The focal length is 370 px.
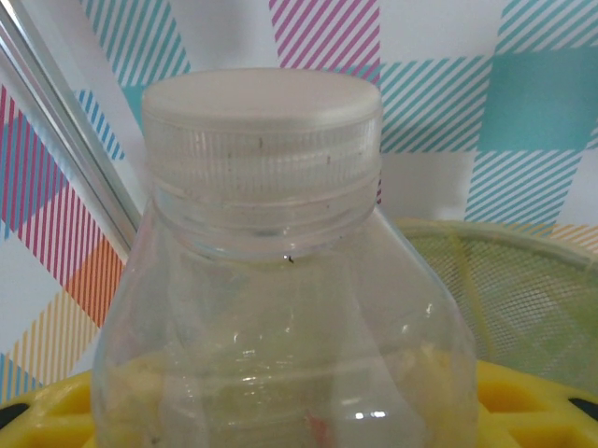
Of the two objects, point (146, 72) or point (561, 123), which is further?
point (146, 72)

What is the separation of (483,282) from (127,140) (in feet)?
1.288

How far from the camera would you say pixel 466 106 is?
0.317 metres

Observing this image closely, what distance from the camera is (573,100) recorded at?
294 millimetres

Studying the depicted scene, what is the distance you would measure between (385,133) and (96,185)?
1.133 ft

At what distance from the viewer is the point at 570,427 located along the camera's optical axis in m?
0.056

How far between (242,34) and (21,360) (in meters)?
0.395

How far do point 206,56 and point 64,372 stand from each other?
15.54 inches

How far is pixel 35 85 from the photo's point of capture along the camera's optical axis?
36.3 centimetres

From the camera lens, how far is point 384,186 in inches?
15.37

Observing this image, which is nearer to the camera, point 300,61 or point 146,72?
point 300,61

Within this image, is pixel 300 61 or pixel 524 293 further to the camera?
pixel 300 61

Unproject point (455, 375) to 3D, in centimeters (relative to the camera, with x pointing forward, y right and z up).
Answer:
(7.2, 3.2, -3.0)

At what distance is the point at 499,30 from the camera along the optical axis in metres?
0.274

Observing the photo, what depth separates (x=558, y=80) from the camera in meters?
0.287

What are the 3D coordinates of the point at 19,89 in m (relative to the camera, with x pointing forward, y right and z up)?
(0.359, -0.272, 0.135)

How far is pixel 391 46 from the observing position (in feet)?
0.976
